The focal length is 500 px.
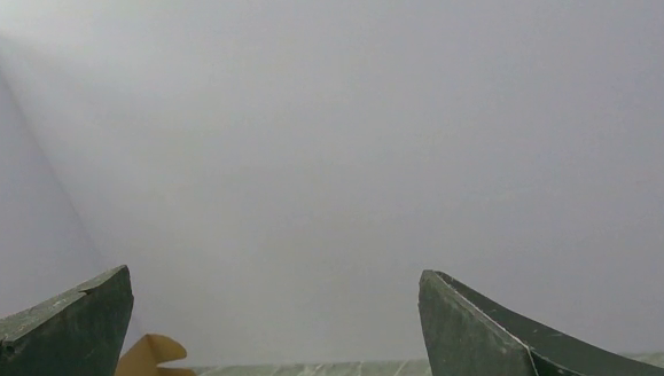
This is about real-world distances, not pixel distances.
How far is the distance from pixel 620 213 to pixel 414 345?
41.3 centimetres

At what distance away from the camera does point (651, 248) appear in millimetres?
739

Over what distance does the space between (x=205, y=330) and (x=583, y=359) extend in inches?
43.79

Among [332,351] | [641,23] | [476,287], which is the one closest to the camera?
[641,23]

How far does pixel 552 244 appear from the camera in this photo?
78.2 centimetres

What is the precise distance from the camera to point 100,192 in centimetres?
103.9

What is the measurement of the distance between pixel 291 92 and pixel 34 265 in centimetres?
64.3

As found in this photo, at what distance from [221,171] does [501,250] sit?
1.659 feet

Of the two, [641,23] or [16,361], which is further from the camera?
[641,23]

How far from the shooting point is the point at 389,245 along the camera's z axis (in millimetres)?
870

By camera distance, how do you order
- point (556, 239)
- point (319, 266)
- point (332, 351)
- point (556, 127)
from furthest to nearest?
point (332, 351) → point (319, 266) → point (556, 239) → point (556, 127)

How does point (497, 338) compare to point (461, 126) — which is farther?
point (461, 126)

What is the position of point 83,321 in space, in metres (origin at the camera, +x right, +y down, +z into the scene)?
(-0.058, 0.031, 0.111)

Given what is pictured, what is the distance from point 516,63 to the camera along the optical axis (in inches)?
27.72

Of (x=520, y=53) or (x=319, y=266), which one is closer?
(x=520, y=53)

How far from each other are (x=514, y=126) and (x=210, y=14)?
50.3 centimetres

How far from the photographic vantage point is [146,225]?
1.037 m

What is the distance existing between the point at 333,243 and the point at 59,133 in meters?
0.624

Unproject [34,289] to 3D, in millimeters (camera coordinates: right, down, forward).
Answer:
(-601, 204, 949)

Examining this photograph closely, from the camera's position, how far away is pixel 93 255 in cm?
110.8

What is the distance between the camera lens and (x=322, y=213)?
88.9 centimetres

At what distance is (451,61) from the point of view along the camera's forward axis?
2.391 feet

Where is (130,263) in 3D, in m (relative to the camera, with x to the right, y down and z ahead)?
(-0.454, 0.168, 1.077)
